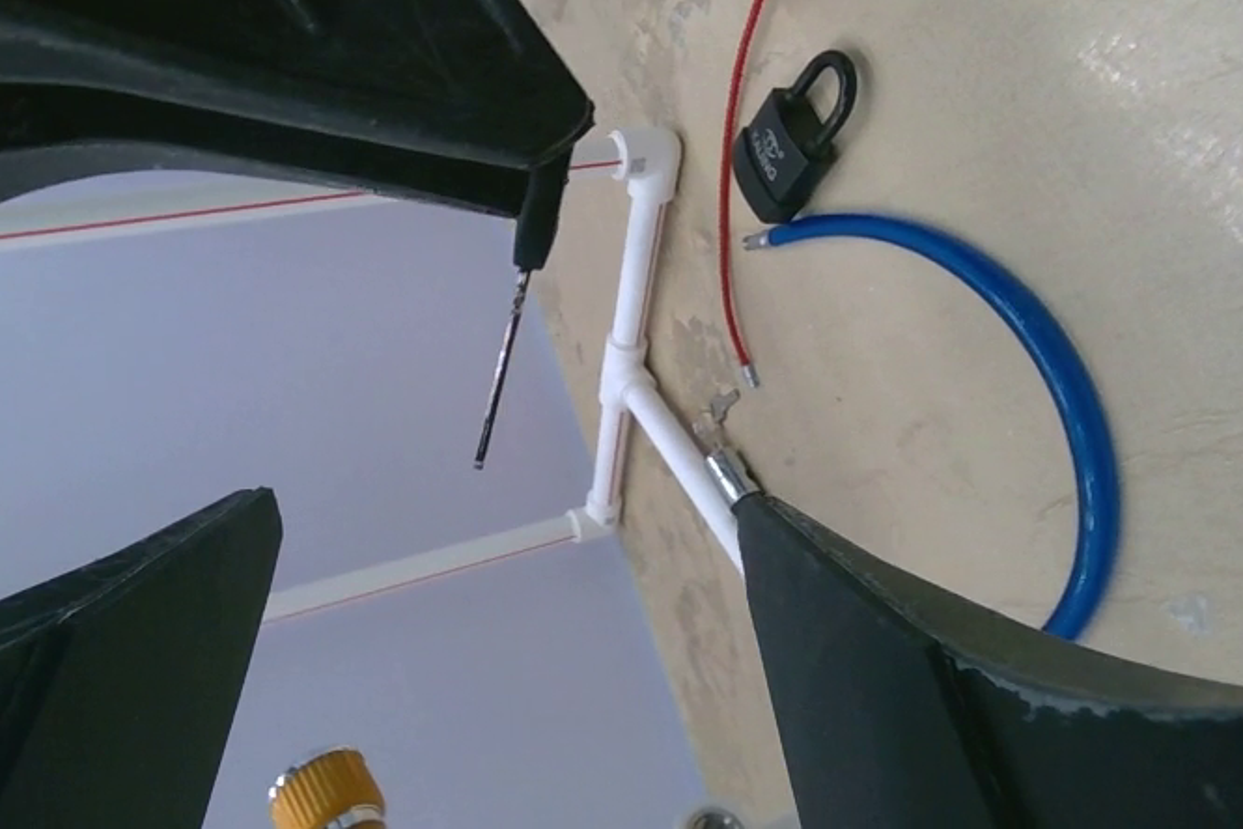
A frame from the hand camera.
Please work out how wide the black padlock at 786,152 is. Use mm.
~49 mm.
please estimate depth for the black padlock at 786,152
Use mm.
~412 mm.
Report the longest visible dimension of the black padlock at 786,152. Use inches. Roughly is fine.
~3 in.
